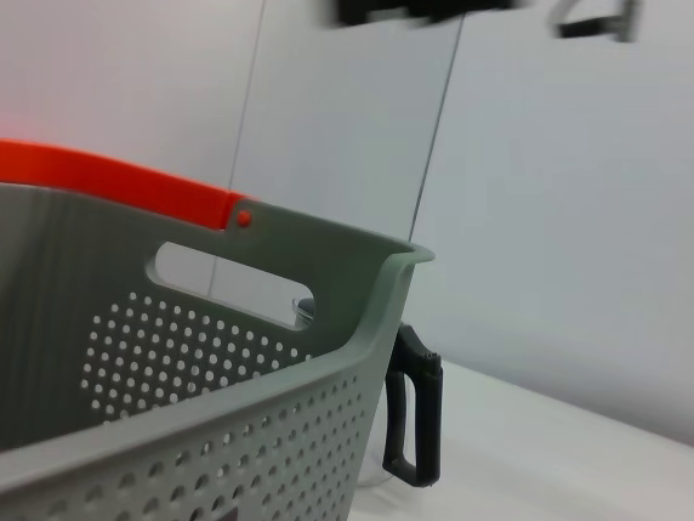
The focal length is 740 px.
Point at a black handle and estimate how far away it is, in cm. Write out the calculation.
Position in the image: (414, 361)
Edges: (411, 485), (415, 333)
Size in the image = √((415 - 411)² + (485 - 333)²) = 152 px
Real size ≈ 10.5 cm
Depth = focal length × real size / size in the image = 740 × 10.5 / 152 = 51.1 cm
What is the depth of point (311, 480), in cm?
28.7
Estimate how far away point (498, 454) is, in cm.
66.6
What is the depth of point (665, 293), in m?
0.85
